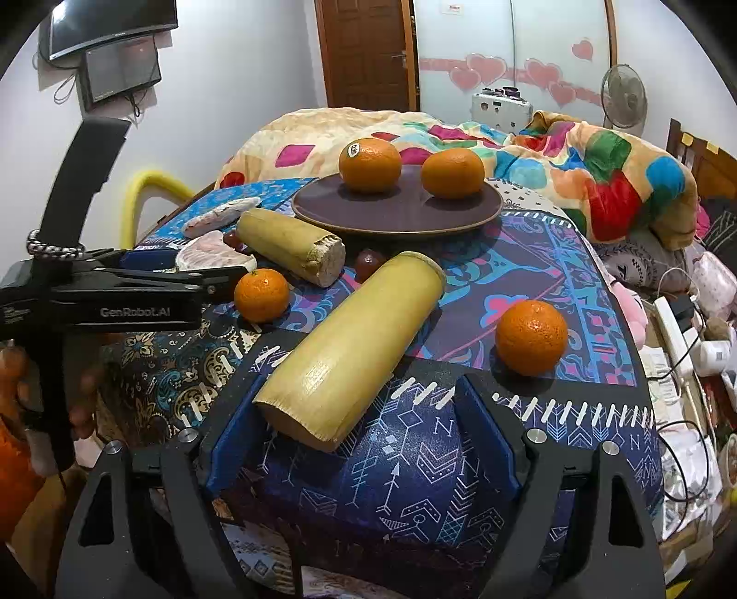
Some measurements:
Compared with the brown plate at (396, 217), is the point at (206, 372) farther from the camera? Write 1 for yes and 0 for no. 0
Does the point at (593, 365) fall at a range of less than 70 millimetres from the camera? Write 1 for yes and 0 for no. 0
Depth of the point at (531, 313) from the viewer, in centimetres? around 11.3 centimetres
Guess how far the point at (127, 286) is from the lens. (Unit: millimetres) around 96 millimetres
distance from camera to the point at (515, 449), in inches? around 2.5 inches
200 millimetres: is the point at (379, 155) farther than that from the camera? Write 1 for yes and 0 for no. 1
